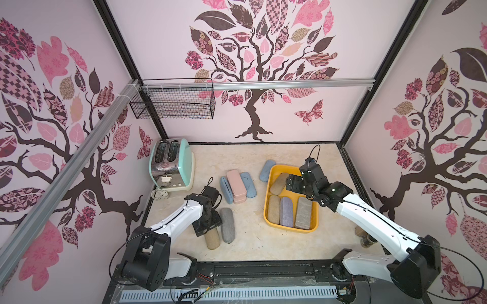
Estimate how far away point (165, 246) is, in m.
0.43
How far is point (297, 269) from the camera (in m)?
0.78
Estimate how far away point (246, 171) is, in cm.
109.5
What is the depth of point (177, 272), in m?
0.58
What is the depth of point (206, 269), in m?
0.76
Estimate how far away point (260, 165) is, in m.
1.12
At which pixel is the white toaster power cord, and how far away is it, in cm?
(156, 194), 99.0 cm
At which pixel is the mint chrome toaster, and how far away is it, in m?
(171, 161), 0.896 m
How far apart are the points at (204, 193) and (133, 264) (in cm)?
32.9
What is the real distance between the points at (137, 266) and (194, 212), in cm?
19.4
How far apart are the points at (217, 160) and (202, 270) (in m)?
0.61
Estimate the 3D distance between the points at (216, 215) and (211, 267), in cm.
21.1
